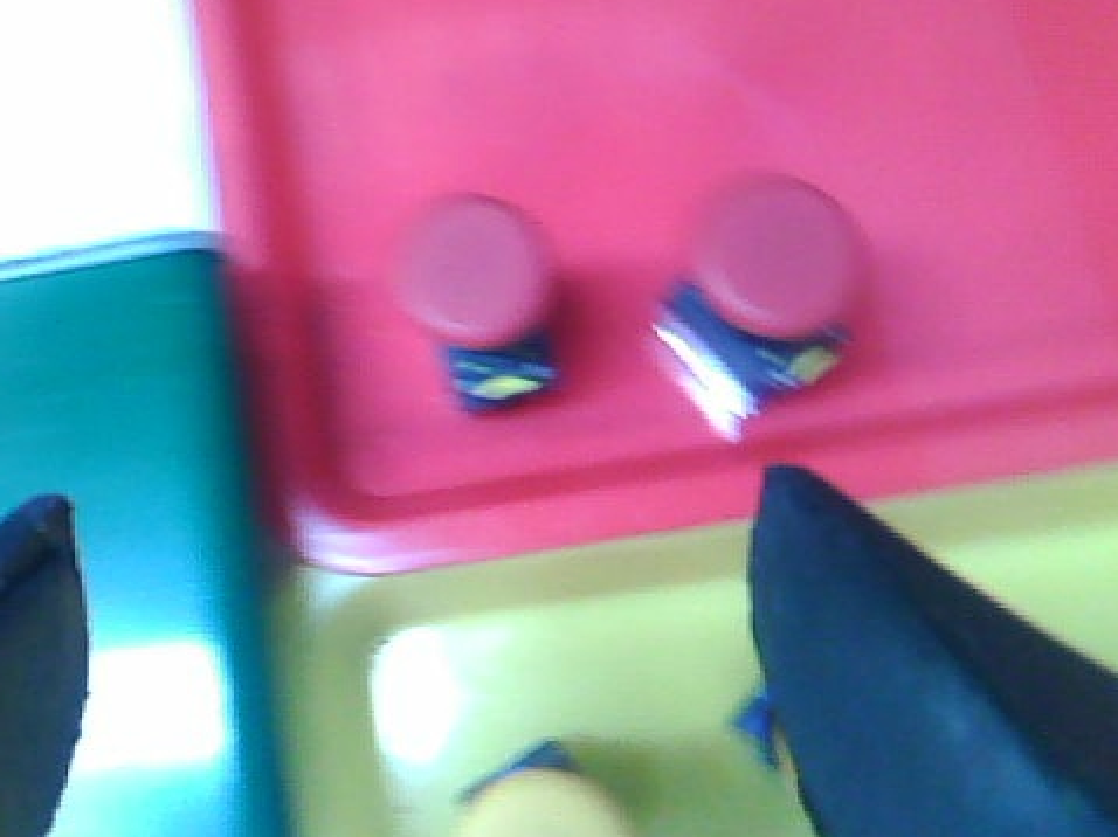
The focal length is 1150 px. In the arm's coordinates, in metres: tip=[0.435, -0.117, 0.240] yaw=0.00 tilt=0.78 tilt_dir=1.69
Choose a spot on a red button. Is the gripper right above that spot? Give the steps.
Red button: at (475, 284)
Spot straight below the gripper: (529, 691)
Error right in the image ~ -0.004 m
Error up in the image ~ 0.084 m
Image right, in the arm's axes = (cos(yaw), sin(yaw)) = (cos(0.00), sin(0.00)) = (1.000, 0.000)
Image up, in the arm's axes = (-sin(yaw), cos(yaw)) = (0.000, 1.000)
Move = error right * image right + error up * image up = -0.004 * (1.000, 0.000) + 0.084 * (0.000, 1.000) = (-0.004, 0.084) m
Target = tip + move = (0.435, -0.117) + (-0.004, 0.084) = (0.431, -0.033) m
Distance to move = sqrt((-0.004)**2 + 0.084**2) = 0.084 m
Lined up (within 0.02 m)? 0.084 >= 0.02, so no
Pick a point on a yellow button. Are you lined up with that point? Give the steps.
Yellow button: at (534, 807)
Spot straight below the gripper: (529, 691)
Error right in the image ~ 0.003 m
Error up in the image ~ -0.026 m
Image right, in the arm's axes = (cos(yaw), sin(yaw)) = (cos(0.00), sin(0.00)) = (1.000, 0.000)
Image up, in the arm's axes = (-sin(yaw), cos(yaw)) = (0.000, 1.000)
Move = error right * image right + error up * image up = 0.003 * (1.000, 0.000) + (-0.026) * (0.000, 1.000) = (0.003, -0.026) m
Target = tip + move = (0.435, -0.117) + (0.003, -0.026) = (0.438, -0.143) m
Distance to move = sqrt(0.003**2 + (-0.026)**2) = 0.026 m
Lined up (within 0.02 m)? 0.026 >= 0.02, so no
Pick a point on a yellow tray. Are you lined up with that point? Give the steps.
Yellow tray: at (611, 651)
Spot straight below the gripper: (529, 691)
Error right in the image ~ 0.023 m
Error up in the image ~ 0.009 m
Image right, in the arm's axes = (cos(yaw), sin(yaw)) = (cos(0.00), sin(0.00)) = (1.000, 0.000)
Image up, in the arm's axes = (-sin(yaw), cos(yaw)) = (0.000, 1.000)
Move = error right * image right + error up * image up = 0.023 * (1.000, 0.000) + 0.009 * (0.000, 1.000) = (0.023, 0.009) m
Target = tip + move = (0.435, -0.117) + (0.023, 0.009) = (0.458, -0.108) m
Distance to move = sqrt(0.023**2 + 0.009**2) = 0.025 m
Lined up (within 0.02 m)? 0.025 >= 0.02, so no
